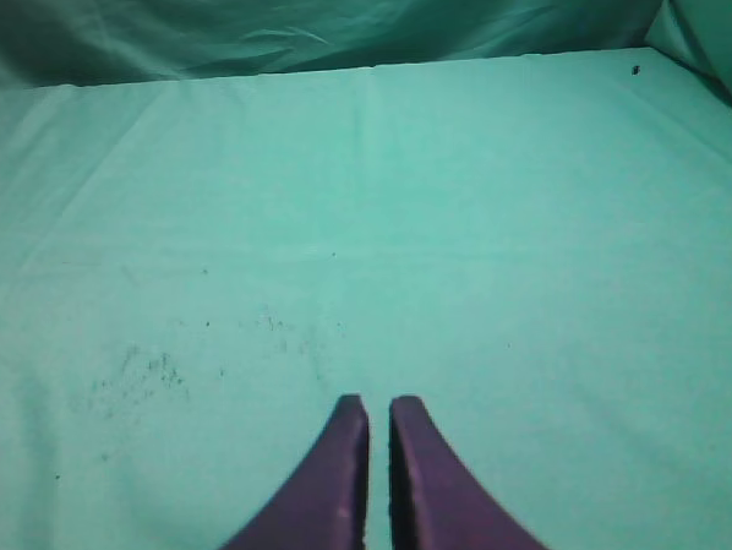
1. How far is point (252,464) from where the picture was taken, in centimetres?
28.3cm
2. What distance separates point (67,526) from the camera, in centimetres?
26.9cm
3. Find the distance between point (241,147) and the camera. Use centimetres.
54.4cm
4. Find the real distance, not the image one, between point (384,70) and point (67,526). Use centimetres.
53.1cm
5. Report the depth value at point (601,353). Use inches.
12.3in
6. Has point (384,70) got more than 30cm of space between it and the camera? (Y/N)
Y
